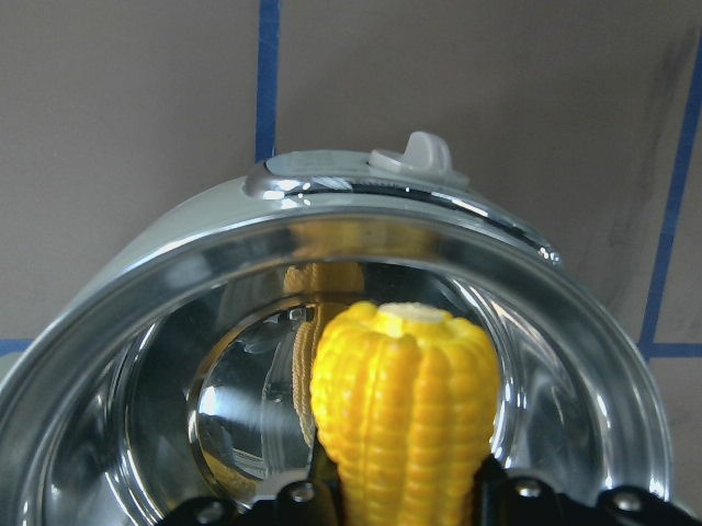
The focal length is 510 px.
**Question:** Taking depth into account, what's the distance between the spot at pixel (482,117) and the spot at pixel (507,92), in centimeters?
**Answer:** 1.9

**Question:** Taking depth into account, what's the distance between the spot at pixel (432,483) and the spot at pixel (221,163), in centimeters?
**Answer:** 19.6

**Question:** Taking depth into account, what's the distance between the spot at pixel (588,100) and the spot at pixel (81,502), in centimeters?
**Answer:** 30.5

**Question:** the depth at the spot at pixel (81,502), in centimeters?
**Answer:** 18.4

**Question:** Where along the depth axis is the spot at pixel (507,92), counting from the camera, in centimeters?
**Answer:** 27.4

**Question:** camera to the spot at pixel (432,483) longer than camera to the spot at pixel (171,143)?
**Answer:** no

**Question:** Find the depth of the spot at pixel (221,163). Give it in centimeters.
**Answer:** 26.5

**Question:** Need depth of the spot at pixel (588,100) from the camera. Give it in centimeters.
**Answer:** 28.1

